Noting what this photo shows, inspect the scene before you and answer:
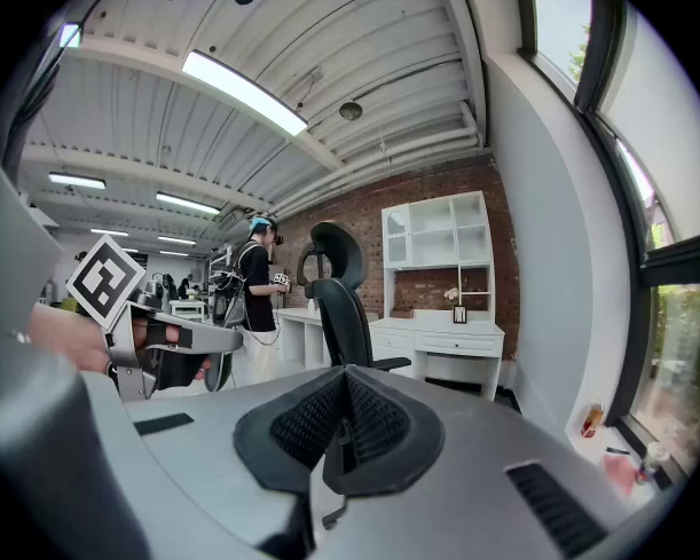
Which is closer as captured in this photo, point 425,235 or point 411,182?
point 425,235

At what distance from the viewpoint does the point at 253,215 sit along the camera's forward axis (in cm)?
346.0

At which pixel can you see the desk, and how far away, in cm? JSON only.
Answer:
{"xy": [454, 334], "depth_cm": 106.0}

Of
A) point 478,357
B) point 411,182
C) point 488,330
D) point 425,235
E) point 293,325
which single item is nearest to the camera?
point 488,330

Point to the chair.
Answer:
(338,304)

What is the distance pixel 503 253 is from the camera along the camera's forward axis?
1386 millimetres

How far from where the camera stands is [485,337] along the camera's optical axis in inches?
37.24

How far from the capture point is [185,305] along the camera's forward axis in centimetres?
229.1

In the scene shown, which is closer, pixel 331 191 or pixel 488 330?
pixel 488 330

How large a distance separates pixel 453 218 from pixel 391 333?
1.17m

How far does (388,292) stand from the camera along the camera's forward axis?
1.83 metres

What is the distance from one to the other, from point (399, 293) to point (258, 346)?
1.54m

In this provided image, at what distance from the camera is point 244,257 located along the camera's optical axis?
1070mm

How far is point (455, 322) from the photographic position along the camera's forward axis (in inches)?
51.90

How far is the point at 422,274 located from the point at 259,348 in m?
1.71

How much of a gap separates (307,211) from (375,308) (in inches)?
84.49

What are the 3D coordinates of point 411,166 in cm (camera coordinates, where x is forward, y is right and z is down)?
(189.1, 78.2, -142.5)

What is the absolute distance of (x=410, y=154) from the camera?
1.67m

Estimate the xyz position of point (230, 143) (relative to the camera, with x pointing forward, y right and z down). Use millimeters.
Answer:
(1699, -1608, -1861)
